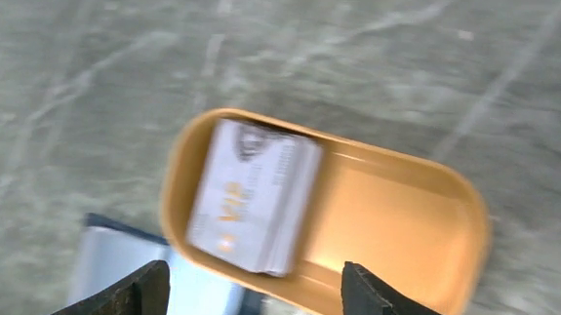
Query: The tray @ (396, 211): left or right of the hand? Reply in plain English.
Result: Horizontally, the tray @ (396, 211) is offset from the gripper to the right.
Query: how far till the fingertips are even with the tray @ (396, 211)
Reply in plain English.
Result: Moving straight along its axis, the tool tip reaches the level of the tray @ (396, 211) after 3.6in.
